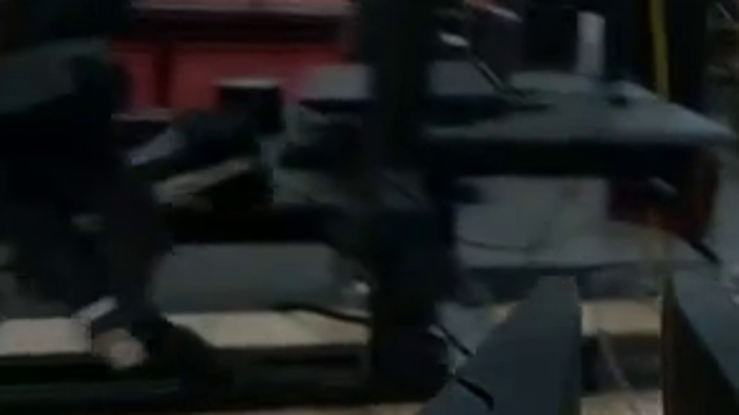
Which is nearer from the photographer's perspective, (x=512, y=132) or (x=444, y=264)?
(x=444, y=264)

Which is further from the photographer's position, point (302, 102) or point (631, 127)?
point (302, 102)

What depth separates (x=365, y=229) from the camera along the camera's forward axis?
603 millimetres

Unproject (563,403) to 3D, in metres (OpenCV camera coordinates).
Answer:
(0.017, 0.017, 0.072)

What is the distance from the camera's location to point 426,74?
23.55 inches

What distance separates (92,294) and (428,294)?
0.268 m

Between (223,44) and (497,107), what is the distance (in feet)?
5.059

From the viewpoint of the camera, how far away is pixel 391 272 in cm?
61.7

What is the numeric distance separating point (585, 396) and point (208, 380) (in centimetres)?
28.8

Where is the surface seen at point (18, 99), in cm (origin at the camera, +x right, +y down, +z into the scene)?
(-15.7, -5.0, 41.1)

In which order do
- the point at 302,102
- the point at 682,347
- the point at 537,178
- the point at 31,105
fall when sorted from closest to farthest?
the point at 682,347
the point at 31,105
the point at 537,178
the point at 302,102

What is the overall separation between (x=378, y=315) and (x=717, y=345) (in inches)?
22.23

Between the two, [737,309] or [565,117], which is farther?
[565,117]

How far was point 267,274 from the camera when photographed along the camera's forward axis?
910mm

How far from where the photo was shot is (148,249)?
1.463 feet

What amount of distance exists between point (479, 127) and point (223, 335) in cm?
40.7

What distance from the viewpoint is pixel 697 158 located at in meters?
0.953

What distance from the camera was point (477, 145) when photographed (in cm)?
95.8

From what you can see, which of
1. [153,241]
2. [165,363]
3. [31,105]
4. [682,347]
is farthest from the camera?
[165,363]

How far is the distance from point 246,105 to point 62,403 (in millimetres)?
727

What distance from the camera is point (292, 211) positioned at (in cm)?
98.0

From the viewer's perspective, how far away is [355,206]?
61.0cm

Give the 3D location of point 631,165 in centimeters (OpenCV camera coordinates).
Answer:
(31.5, -5.0, 95.6)
